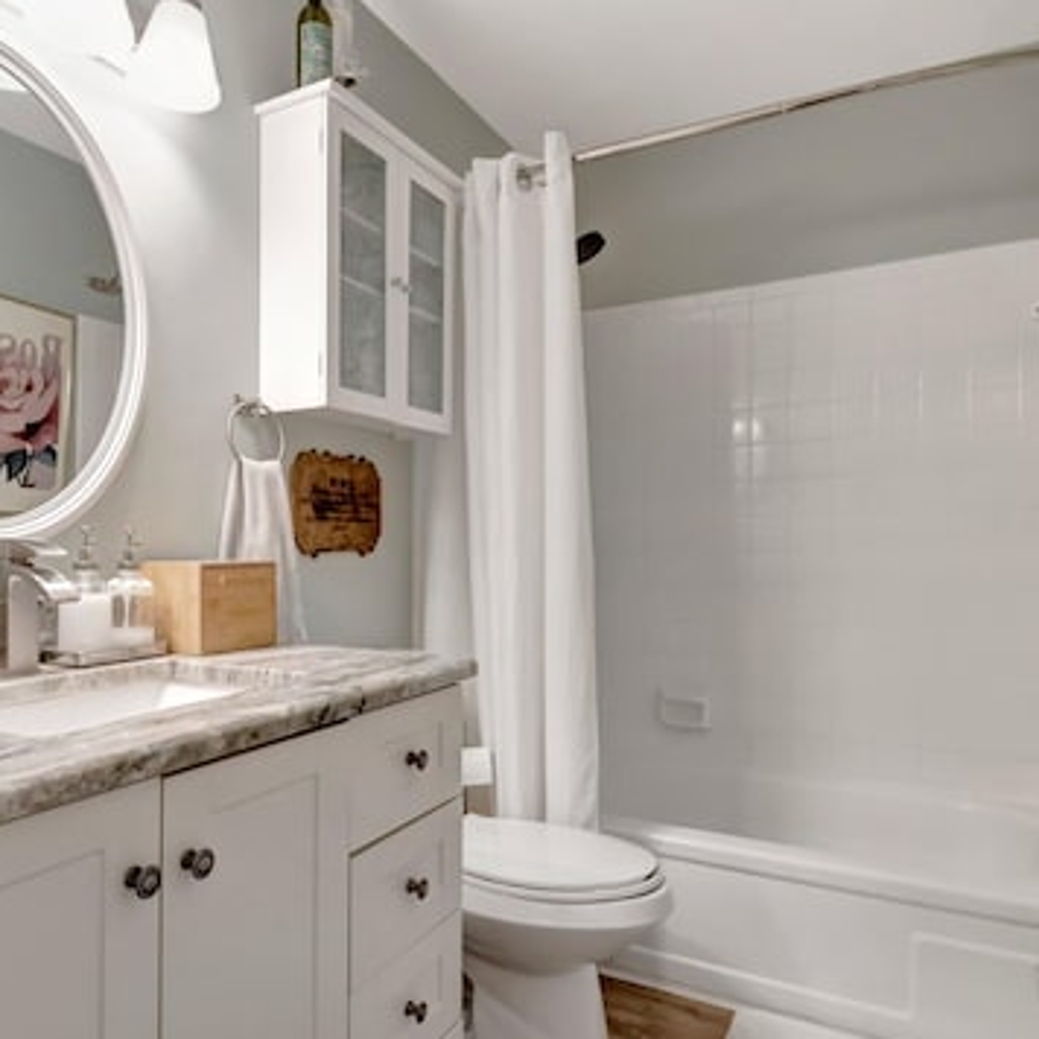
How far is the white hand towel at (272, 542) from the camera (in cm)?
171.3
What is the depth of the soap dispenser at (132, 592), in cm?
138.4
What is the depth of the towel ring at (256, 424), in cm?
175.0
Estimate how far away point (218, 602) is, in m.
1.447
